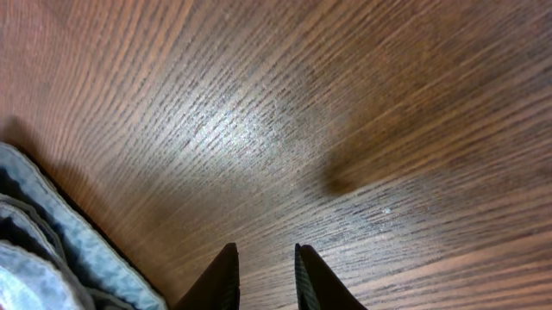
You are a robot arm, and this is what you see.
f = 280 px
Prompt: Can you tell how far pixel column 371, row 96 is from the camera in millimetres? Return JSON.
Response: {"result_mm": 81}

Prompt: For my depth test, please say which of pixel column 376, row 282 and pixel column 446, row 219 is the farther object. Return JSON.
Response: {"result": "pixel column 376, row 282"}

Prompt: Find the depth of pixel column 180, row 228. Measure in millimetres. Return JSON.
Response: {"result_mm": 152}

Prompt: Can you tell how far pixel column 486, row 287 is from the camera in millimetres? Return JSON.
Response: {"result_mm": 94}

Prompt: What depth would a depth sensor at the camera report for pixel column 441, row 279 in millimetres? Return JSON.
Response: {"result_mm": 100}

Prompt: Measure pixel column 180, row 228 to pixel column 441, row 279, straight line. Measure in millimetres. Return JSON.
Response: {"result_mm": 123}

Prompt: In this image, is pixel column 281, row 92 over 210 mm away from the camera? Return JSON.
Response: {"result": false}

